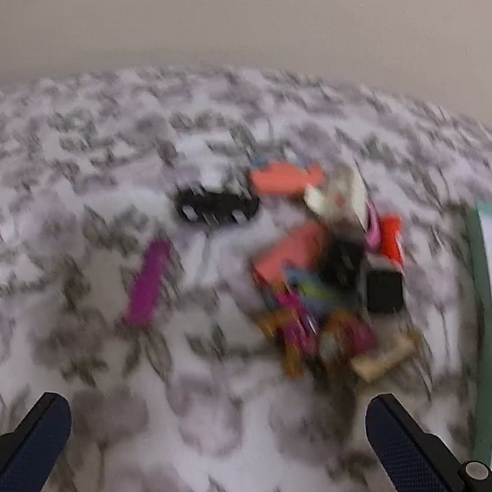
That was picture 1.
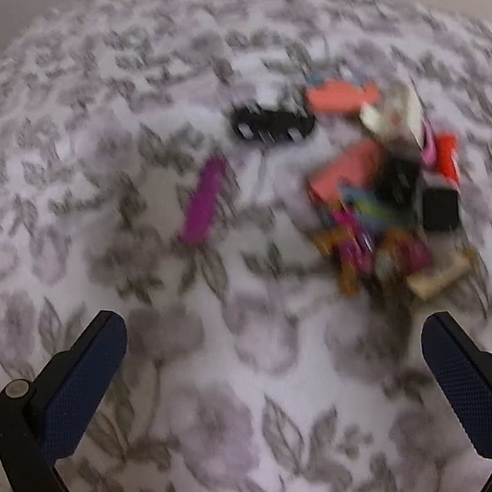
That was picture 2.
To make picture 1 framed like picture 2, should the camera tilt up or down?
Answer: Down.
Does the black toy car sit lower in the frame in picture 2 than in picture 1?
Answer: No.
